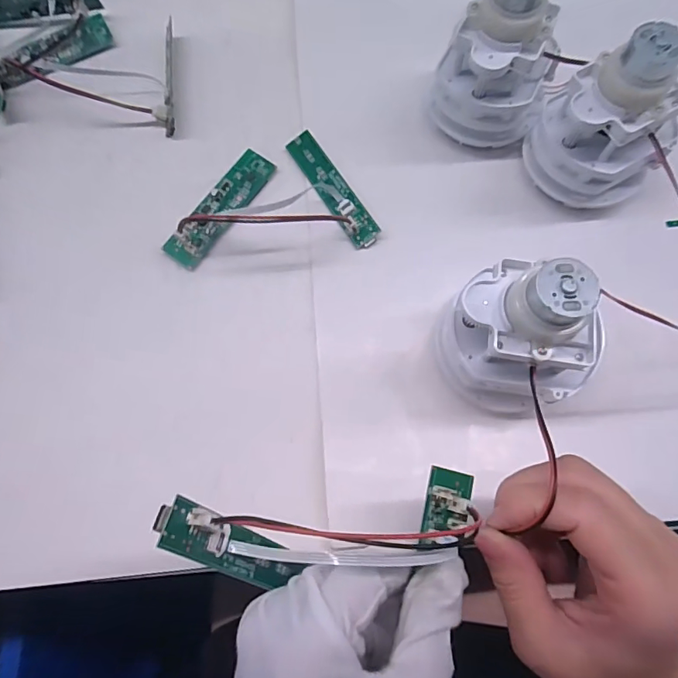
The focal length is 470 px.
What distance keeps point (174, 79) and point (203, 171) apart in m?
0.071

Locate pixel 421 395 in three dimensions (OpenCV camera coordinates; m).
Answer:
(0.043, 0.030, 0.245)

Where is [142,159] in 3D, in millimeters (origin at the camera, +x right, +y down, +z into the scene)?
(-122, -112, 291)

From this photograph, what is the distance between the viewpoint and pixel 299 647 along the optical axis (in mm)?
152

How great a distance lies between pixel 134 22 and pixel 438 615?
1.282ft

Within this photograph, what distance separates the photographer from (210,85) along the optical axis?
30.4 cm

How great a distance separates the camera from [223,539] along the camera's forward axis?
0.172 m

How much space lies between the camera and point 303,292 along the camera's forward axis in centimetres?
26.4

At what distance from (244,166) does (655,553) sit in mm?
271

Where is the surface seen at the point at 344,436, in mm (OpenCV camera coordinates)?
(3, 49, 236)

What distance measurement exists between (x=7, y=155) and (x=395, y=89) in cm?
25.1

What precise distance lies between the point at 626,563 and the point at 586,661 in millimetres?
43

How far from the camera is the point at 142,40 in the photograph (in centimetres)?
31.4

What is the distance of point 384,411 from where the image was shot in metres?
0.242

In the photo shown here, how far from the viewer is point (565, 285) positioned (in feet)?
0.570

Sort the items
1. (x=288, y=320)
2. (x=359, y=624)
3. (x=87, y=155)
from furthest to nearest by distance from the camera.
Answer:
1. (x=87, y=155)
2. (x=288, y=320)
3. (x=359, y=624)

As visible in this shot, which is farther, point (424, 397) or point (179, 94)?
point (179, 94)

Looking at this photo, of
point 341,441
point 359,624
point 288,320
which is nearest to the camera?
point 359,624

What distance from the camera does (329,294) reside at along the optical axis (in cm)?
26.2

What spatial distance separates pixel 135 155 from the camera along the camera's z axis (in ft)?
0.961

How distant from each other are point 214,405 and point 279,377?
0.039 m

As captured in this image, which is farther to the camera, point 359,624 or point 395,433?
point 395,433

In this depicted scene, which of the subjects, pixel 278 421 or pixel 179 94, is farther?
pixel 179 94
